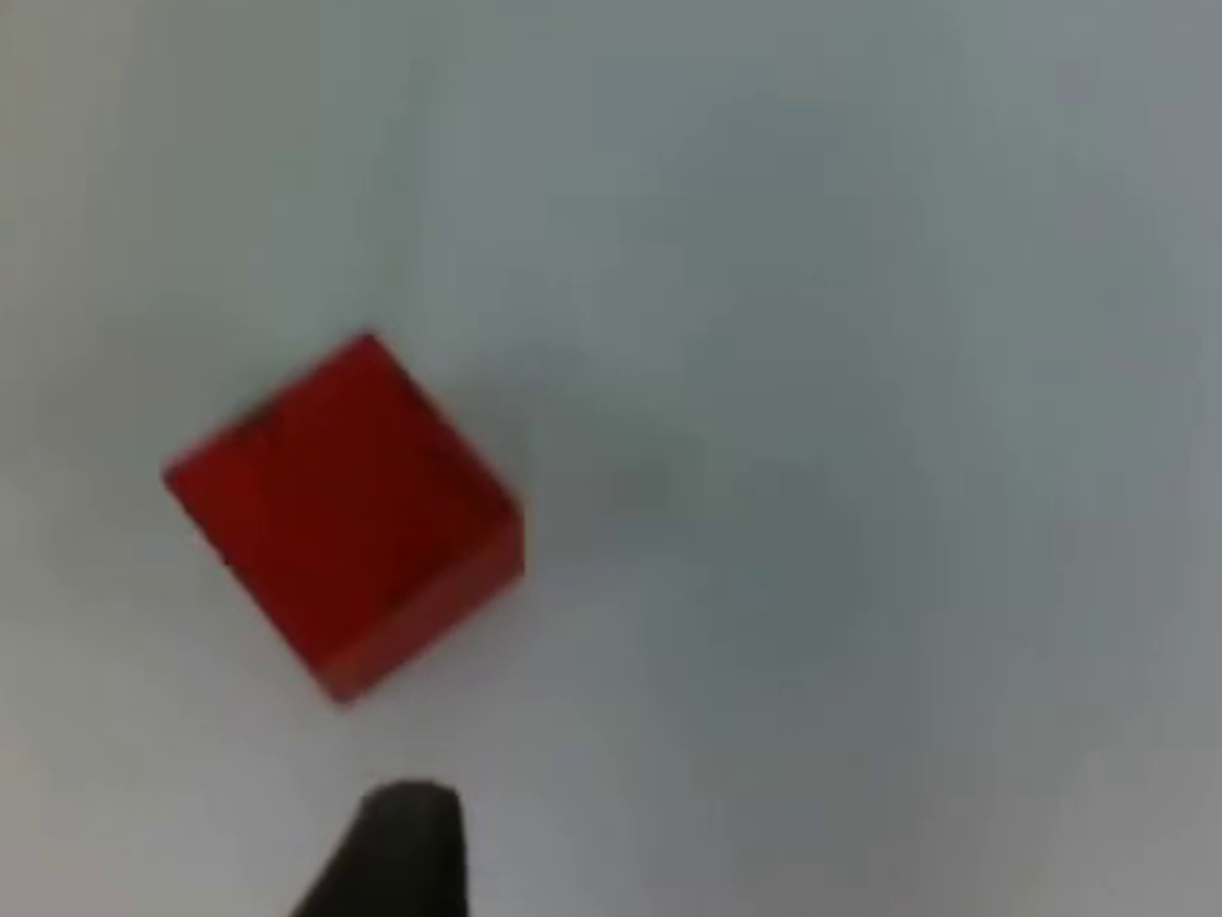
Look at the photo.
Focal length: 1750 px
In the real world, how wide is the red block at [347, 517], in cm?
4.8

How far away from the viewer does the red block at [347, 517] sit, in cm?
32.3

